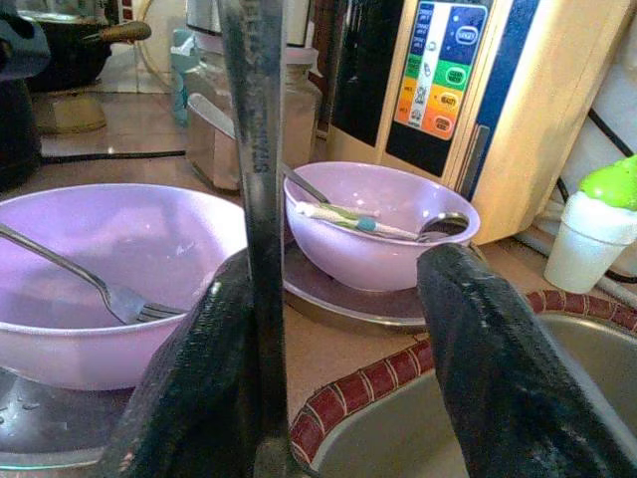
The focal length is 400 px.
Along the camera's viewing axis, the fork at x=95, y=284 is 21.9 cm out.
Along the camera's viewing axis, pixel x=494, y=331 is 6.4 cm out.
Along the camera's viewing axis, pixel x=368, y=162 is 41.6 cm out.
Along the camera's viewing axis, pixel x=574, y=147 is 40.5 cm out.
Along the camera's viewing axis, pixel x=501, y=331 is 6.4 cm out.
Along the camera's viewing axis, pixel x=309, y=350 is 24.2 cm out.
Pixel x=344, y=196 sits 34.3 cm from the camera.
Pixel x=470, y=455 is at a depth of 7.1 cm.
